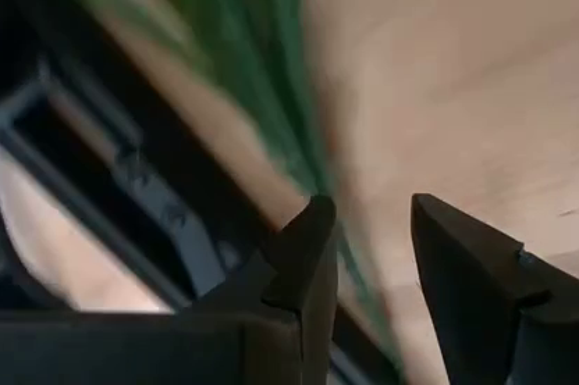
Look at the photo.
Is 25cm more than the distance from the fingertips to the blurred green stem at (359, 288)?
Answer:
yes
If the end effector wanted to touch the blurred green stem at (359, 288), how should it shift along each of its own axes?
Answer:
right 0.4cm, then down 8.3cm, then forward 8.0cm
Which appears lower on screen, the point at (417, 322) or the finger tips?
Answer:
the point at (417, 322)
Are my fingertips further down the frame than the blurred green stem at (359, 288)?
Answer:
no
